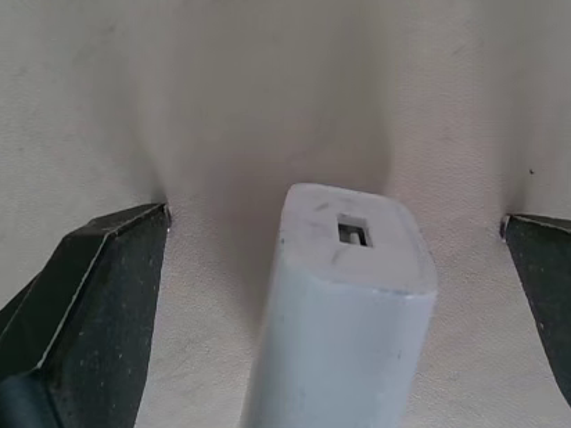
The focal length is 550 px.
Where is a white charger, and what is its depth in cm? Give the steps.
Location: (354, 283)
Edges: (263, 324), (418, 354)
Size in the image = √((418 - 263)² + (354 - 324)²) = 158 px
True size ≈ 2.2 cm
Depth = focal length · true size / size in the image = 550 · 2.2 / 158 = 7.7 cm
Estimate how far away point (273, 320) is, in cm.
7.8
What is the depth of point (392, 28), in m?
0.097
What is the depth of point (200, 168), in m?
0.103
